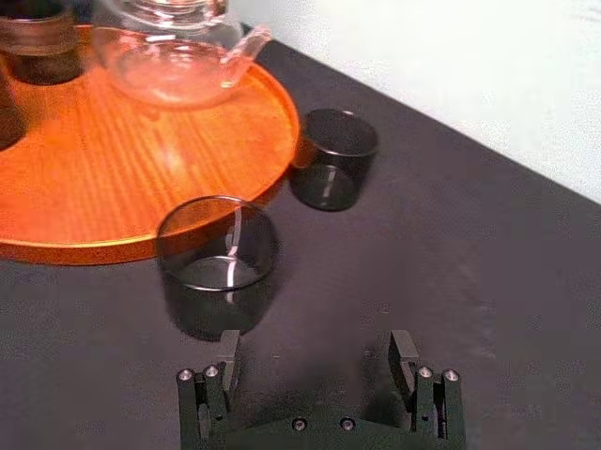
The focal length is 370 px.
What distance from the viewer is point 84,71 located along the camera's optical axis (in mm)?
382

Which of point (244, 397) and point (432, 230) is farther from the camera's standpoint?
point (432, 230)

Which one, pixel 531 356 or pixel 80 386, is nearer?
pixel 80 386

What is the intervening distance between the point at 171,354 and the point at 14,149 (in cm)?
22.0

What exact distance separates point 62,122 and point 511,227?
0.412 m

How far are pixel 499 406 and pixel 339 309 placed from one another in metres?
0.110

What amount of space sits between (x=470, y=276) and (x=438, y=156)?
0.520 feet

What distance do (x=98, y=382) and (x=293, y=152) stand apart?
221mm

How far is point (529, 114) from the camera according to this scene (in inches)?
15.52

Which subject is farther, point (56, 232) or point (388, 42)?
point (388, 42)

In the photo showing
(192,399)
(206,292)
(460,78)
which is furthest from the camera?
(460,78)

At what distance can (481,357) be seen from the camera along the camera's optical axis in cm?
24.0

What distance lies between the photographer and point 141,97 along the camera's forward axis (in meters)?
0.344

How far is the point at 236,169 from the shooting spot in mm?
317

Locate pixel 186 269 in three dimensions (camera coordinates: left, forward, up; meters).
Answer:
(0.076, 0.243, -0.025)

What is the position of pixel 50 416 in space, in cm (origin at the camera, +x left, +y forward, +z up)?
(12.3, 17.8, -9.1)

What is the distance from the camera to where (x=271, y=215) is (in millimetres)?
295

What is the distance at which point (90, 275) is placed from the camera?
233 millimetres

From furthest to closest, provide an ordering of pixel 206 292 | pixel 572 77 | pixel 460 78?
pixel 460 78, pixel 572 77, pixel 206 292

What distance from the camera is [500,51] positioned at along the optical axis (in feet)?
1.241

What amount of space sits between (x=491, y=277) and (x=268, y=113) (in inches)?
10.27

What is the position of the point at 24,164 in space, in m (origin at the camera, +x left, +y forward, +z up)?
(0.213, 0.281, 0.051)

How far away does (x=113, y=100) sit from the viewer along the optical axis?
35.6cm
